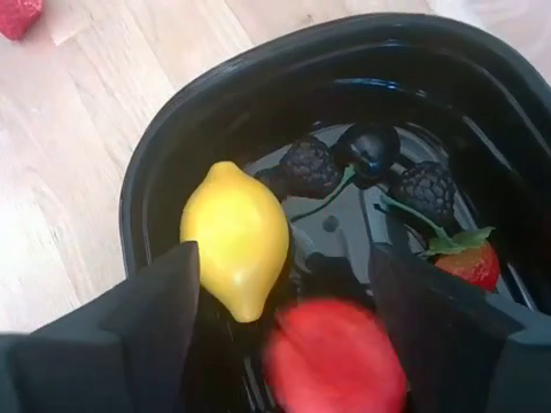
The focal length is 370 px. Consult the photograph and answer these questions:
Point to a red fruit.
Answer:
(333, 358)

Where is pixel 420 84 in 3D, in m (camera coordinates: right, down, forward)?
(0.057, -0.049, 0.151)

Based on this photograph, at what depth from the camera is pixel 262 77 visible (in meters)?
0.145

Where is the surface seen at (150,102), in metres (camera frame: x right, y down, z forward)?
(-0.067, -0.055, 0.194)

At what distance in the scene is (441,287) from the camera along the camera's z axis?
0.079 m

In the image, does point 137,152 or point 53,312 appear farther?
point 53,312

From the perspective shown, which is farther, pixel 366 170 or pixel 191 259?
pixel 366 170

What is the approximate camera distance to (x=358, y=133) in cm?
16.1

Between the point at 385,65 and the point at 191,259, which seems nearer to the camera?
the point at 191,259

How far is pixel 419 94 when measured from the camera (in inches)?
6.08

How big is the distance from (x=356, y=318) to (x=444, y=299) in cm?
7.3

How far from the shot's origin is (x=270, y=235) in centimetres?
14.2

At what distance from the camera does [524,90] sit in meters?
0.128

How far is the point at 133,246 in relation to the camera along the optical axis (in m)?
0.130

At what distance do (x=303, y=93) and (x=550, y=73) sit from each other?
4.50 inches

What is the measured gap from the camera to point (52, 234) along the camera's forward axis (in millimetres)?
186

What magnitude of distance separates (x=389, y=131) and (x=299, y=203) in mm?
50

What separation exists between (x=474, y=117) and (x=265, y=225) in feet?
0.292
